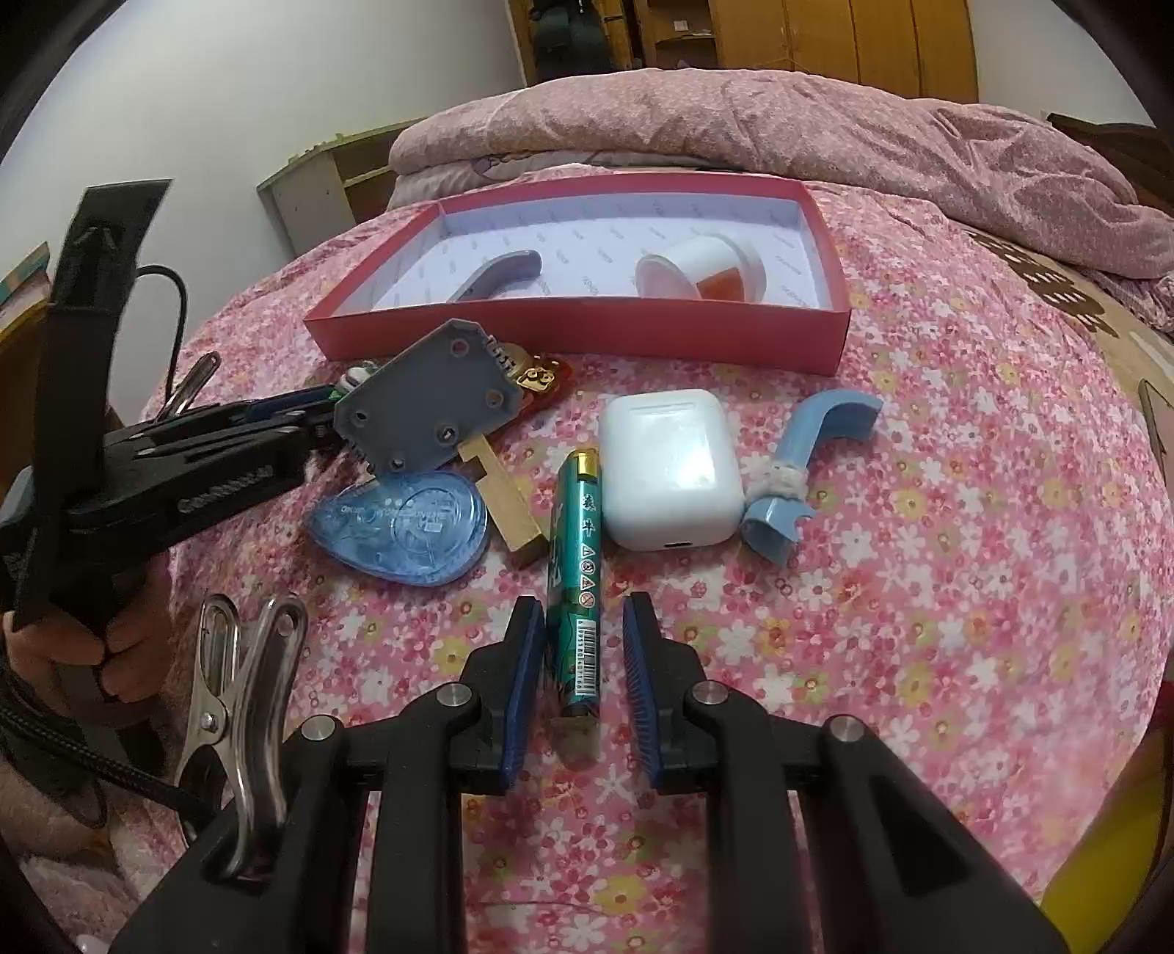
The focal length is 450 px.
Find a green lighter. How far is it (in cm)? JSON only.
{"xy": [572, 584], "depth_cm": 11.4}
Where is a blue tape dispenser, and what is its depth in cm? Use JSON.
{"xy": [401, 528], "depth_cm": 14.4}
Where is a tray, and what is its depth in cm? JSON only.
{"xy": [588, 227], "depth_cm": 27.4}
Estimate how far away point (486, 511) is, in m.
0.147
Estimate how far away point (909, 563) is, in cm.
11.2
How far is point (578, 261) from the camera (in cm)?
24.2
